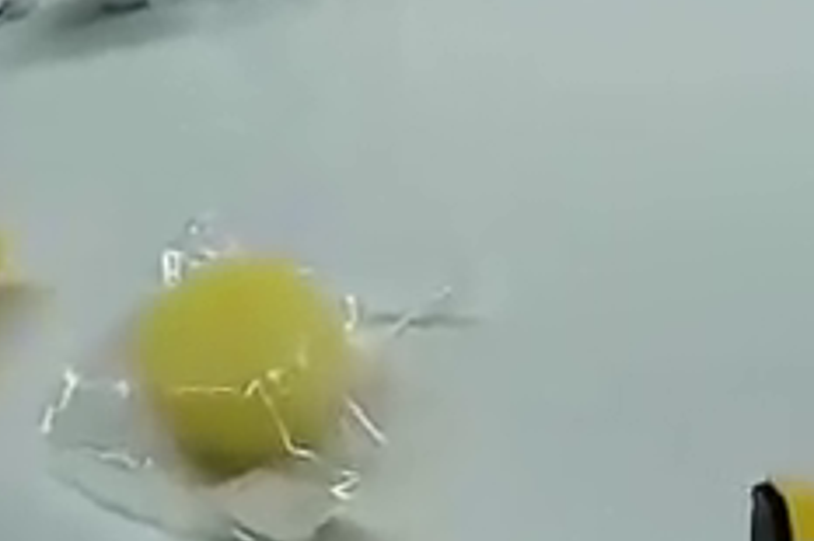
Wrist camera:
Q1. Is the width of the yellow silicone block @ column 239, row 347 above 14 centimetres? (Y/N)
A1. N

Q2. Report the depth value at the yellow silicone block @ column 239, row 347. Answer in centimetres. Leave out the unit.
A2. 25

